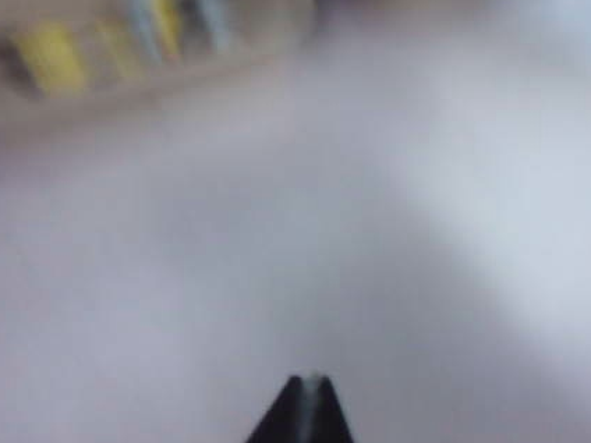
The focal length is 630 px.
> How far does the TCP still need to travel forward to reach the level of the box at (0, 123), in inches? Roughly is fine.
Around 8 in forward.
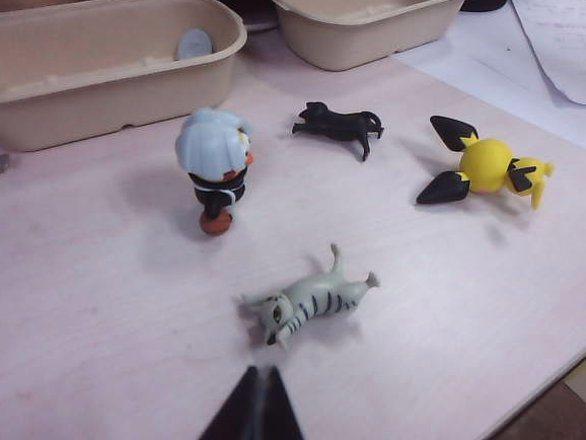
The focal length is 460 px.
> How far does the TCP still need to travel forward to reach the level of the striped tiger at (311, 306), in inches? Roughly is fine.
Around 3 in forward.
